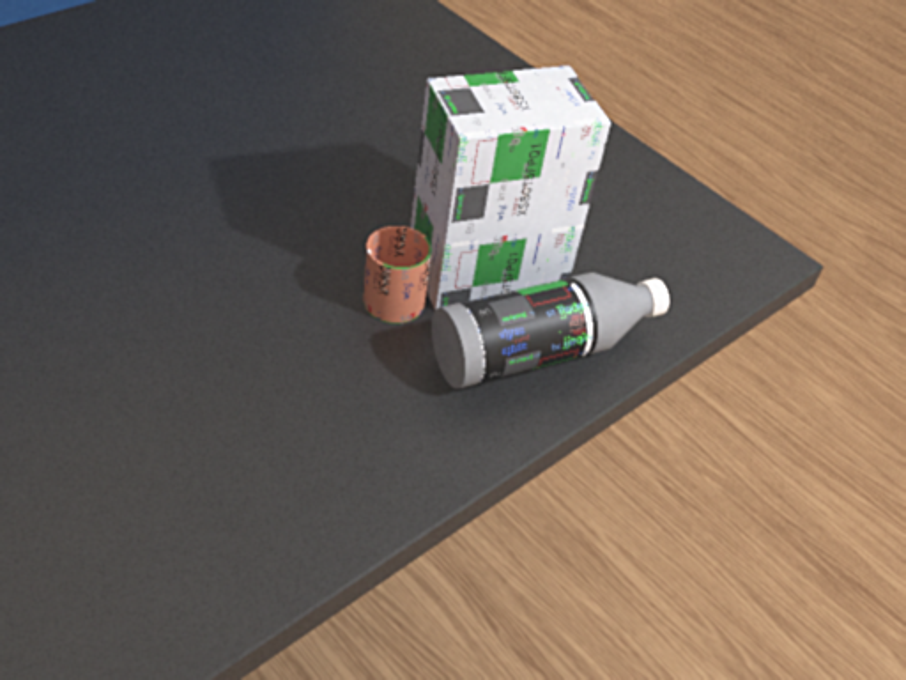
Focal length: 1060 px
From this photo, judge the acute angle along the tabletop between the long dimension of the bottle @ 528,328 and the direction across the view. Approx. 24 deg.
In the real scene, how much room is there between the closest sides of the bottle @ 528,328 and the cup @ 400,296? Approx. 3.2 cm.
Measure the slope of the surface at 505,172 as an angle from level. Approx. 90 deg.
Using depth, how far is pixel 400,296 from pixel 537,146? Approx. 16.2 cm.
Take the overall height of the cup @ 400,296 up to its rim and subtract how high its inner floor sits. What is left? Approx. 5.8 cm.
